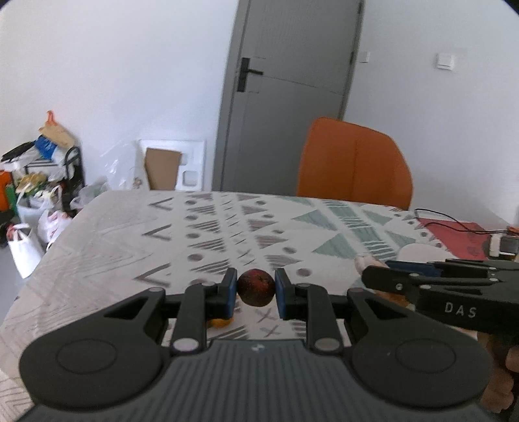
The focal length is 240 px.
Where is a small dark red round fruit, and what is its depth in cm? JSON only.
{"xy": [256, 287], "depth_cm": 12.6}
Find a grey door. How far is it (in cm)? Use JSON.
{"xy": [292, 91], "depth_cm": 143.8}
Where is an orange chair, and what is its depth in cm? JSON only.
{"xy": [355, 166], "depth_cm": 76.2}
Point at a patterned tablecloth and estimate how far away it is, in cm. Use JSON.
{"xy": [227, 227], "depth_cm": 35.1}
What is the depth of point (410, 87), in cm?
94.1
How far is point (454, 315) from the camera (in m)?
0.092
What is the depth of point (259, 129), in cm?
153.4
